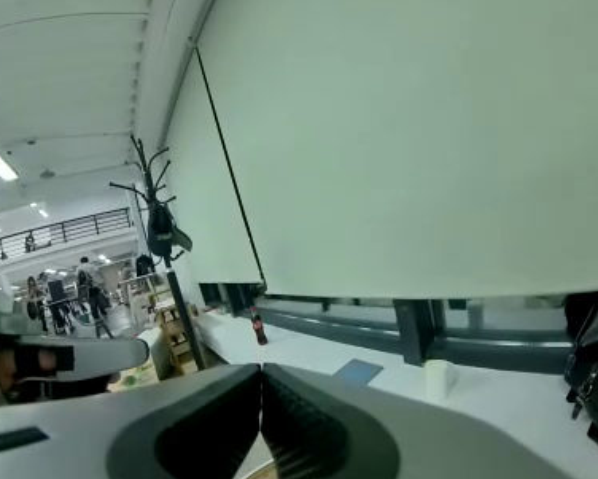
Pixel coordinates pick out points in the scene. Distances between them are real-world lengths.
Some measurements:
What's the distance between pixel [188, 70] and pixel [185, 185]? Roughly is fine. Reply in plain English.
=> Estimated: 4 ft.
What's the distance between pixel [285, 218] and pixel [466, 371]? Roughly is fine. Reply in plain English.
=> Estimated: 3 ft.
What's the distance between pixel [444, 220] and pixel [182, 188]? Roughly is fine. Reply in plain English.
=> Estimated: 8 ft.
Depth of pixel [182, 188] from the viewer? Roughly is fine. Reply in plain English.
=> Depth: 8 ft.
